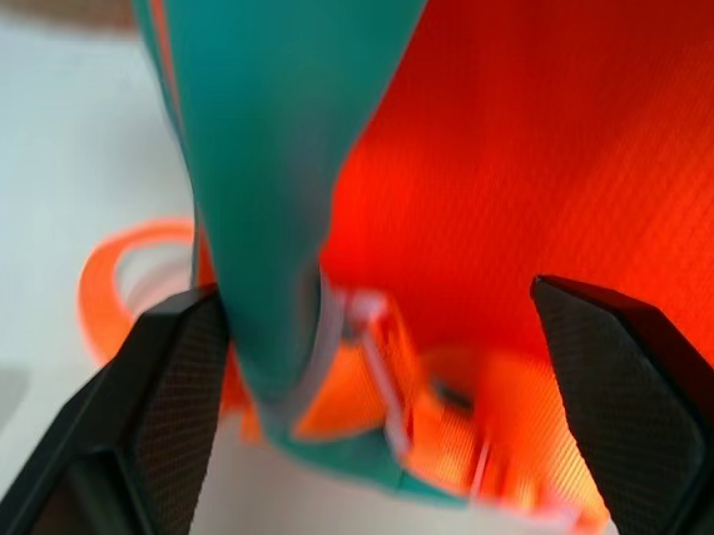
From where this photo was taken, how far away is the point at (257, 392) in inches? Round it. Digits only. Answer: 4
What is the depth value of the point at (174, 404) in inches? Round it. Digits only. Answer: 3
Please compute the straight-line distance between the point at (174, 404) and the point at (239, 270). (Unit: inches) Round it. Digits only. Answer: 1
